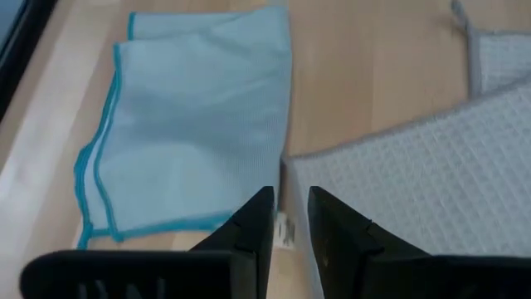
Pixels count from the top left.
Q: Suppose you drive the end effector forward by 0.03 m. Would you still come up short of the small white tag at (285, 232)?
A: Yes
Q: Determine, in the wrist camera frame, whether the TCP must shift up or down to point straight at the small white tag at (285, 232).
A: down
